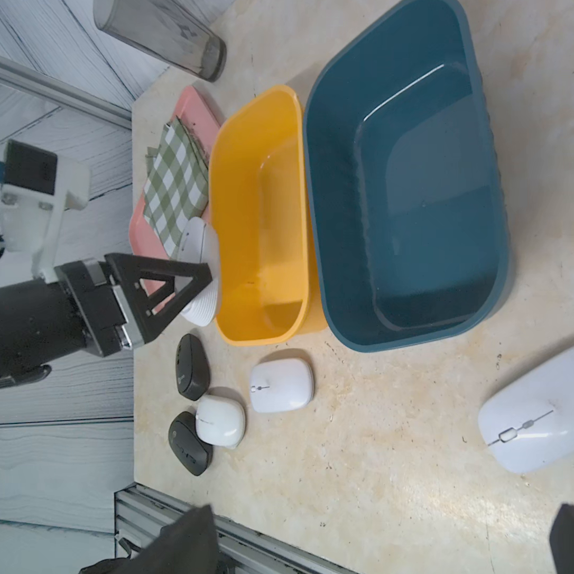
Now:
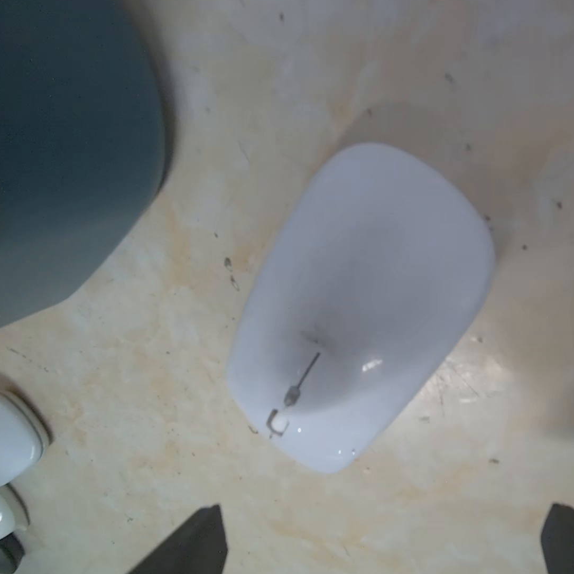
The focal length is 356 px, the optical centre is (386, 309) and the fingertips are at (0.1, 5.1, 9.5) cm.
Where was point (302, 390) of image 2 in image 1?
[535, 423]
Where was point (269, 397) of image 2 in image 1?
[512, 421]
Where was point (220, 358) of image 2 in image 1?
[466, 396]
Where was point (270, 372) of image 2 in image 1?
[520, 410]
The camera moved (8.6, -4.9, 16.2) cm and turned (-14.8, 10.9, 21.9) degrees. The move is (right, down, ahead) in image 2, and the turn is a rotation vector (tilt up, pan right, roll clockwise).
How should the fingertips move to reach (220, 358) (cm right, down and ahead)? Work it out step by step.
Match in image 1: (466, 396)
Lens distortion: small
With the camera's turn undone = (466, 396) rotated by (14.8, -10.9, -21.9) degrees = (406, 282)
Shift in x = 406 - 220 = 186 px
Pixels from centre = 406 - 386 = 20 px
Depth = (focal length × move right - pixels from centre × move ahead) / shift = (356 × 8.6 - 20 × 16.2) / 186 = (3061.6 - 324) / 186 = 2737.6 / 186 = 14.7 cm
Right of the camera = (x - centre x) × depth / focal length = (220 - 386) × 14.7 / 356 = -6.9 cm
Down from the camera = (y - centre y) × depth / focal length = (358 - 309) × 14.7 / 356 = 2.0 cm
Offset = (right, down, depth) - fingertips = (-6.9, 2.0, 14.7) - (0.1, 5.1, 9.5) = (-7.0, -3.1, 5.2) cm
If I closed now, would that point be between the fingertips? no
